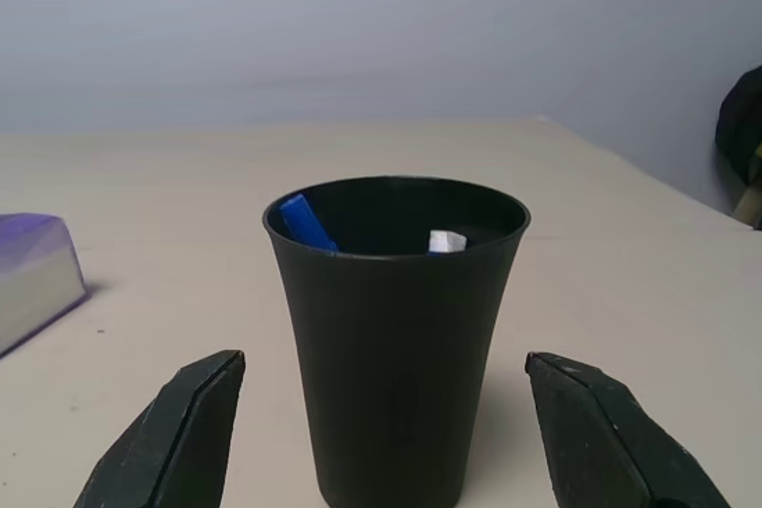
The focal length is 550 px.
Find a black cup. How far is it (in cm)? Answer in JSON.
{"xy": [394, 367], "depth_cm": 16.2}
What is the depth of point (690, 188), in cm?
148.5
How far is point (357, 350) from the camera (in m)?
0.16
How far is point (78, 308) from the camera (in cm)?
37.7
